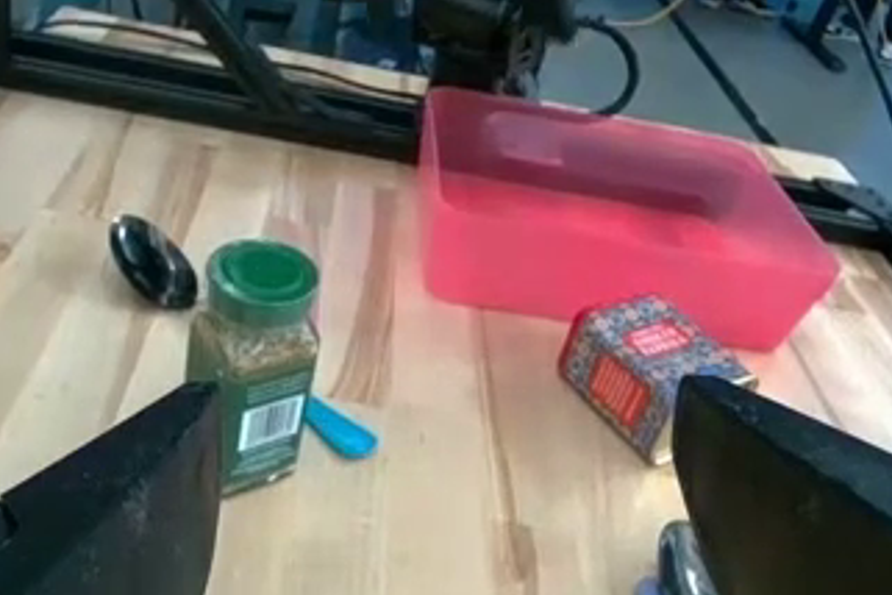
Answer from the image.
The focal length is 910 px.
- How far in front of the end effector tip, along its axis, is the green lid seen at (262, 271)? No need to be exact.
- Approx. 25 centimetres.
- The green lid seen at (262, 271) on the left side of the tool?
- yes
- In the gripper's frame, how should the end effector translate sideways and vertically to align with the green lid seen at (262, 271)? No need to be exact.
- The gripper should go 6 centimetres to the left and 7 centimetres down.
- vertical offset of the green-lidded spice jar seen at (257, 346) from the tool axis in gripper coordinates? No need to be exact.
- It's 9 centimetres down.
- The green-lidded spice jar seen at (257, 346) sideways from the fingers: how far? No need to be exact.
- Approximately 6 centimetres to the left.
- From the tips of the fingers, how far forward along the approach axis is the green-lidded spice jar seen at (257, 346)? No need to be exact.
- 22 centimetres or so.
